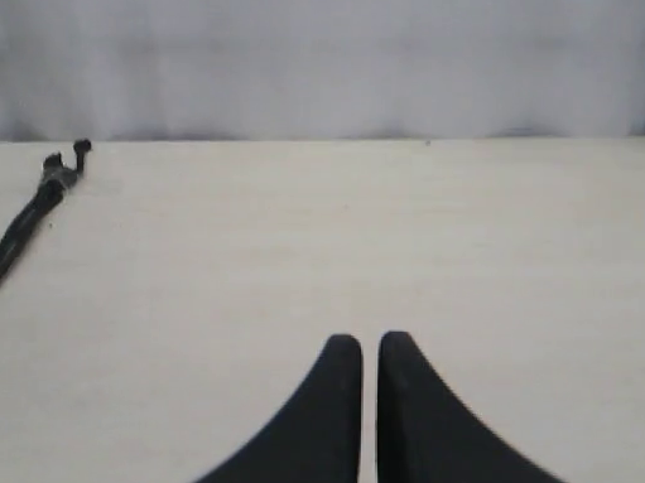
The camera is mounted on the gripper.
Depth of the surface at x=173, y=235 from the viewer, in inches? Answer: 21.7
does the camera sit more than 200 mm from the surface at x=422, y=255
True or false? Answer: true
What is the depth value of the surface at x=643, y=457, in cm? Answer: 34.7
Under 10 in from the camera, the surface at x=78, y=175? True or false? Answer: false
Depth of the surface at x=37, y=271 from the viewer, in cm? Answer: 50.3
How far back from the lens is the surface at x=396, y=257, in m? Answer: 0.523
